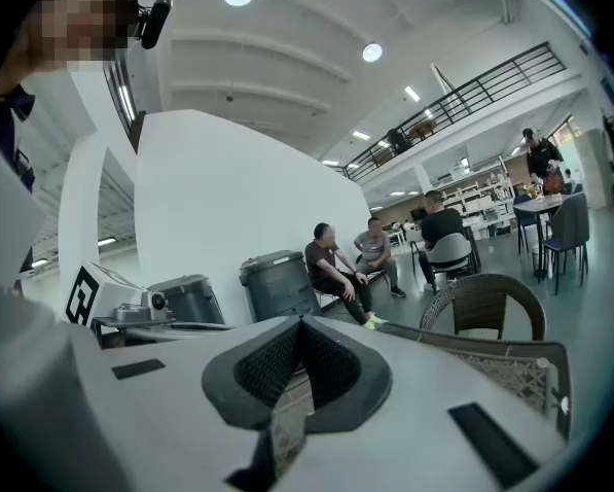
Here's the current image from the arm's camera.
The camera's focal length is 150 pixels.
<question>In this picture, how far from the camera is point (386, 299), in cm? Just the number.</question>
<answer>211.0</answer>
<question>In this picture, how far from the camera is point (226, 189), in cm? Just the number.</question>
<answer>175.2</answer>
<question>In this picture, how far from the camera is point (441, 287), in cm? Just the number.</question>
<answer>173.3</answer>
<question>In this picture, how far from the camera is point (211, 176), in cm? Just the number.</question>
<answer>167.1</answer>
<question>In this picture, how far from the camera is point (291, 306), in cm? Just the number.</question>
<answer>123.3</answer>
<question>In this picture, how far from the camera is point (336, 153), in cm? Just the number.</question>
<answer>730.7</answer>
